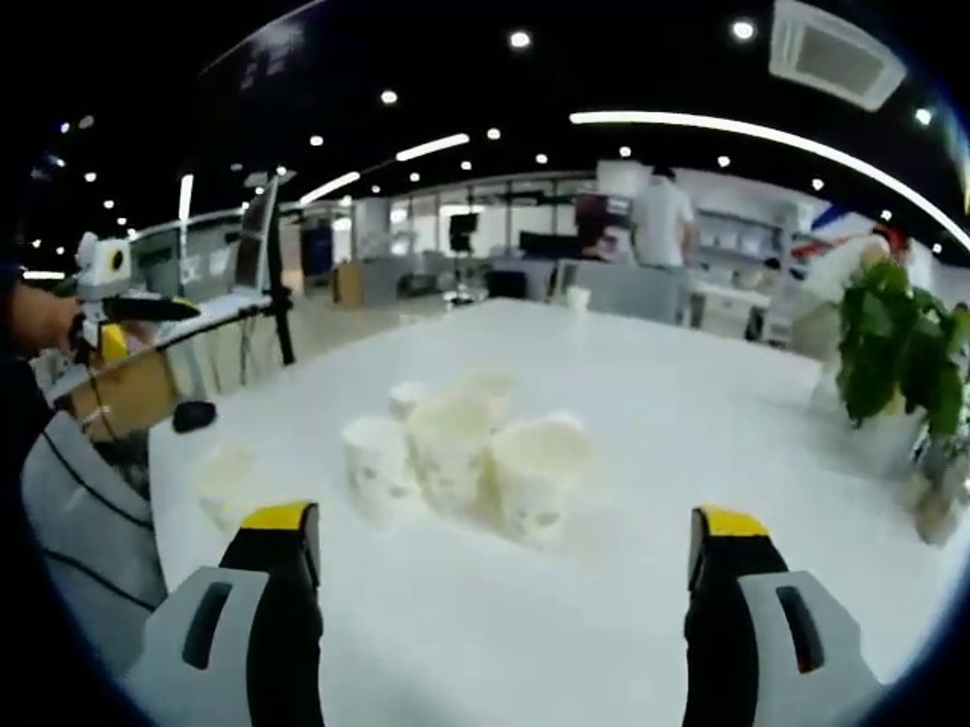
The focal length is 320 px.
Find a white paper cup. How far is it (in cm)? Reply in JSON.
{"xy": [540, 455], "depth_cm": 22.1}
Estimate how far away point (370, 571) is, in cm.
19.4
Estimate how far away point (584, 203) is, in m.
2.648
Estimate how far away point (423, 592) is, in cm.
18.3
